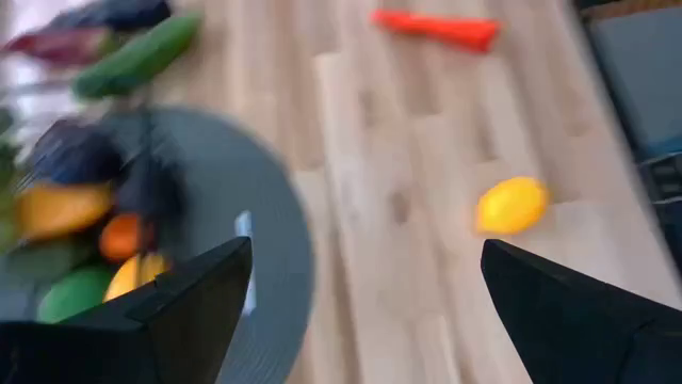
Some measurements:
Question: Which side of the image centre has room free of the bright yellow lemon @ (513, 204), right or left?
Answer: left

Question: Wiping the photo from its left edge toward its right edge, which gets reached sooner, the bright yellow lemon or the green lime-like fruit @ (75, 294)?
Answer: the green lime-like fruit

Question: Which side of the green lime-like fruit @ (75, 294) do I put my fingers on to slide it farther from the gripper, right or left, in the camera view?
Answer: right

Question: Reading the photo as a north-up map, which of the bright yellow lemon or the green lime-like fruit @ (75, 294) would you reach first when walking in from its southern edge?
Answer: the green lime-like fruit

